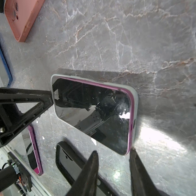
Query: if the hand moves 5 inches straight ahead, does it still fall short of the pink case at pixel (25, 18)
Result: yes
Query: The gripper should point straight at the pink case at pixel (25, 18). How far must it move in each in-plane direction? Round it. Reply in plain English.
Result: Centering the claw on the pink case at pixel (25, 18) means moving it 6 inches left and 4 inches up.
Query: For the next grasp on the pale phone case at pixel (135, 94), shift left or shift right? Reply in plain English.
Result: With respect to the fingers, the pale phone case at pixel (135, 94) is located on the right.
